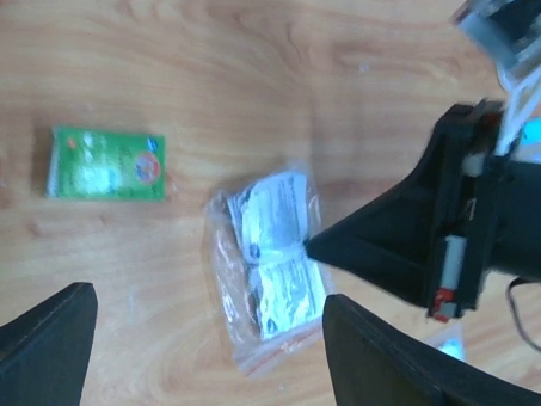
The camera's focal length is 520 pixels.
Compare the depth of point (79, 74) and point (194, 217). Which is farther?
point (194, 217)
Estimate the distance that separates point (79, 74) and the green sachet at (108, 162). (Unit: centimeters) Just the number.
5
Checking: how far is the green sachet at (108, 162) from my camera right now? (Unit: centimeters) Just the number.
24
Which is farther out, point (245, 290) or point (104, 100)?
point (245, 290)
Depth estimate for point (114, 214), please. (Unit: centimeters) Just the number.
27
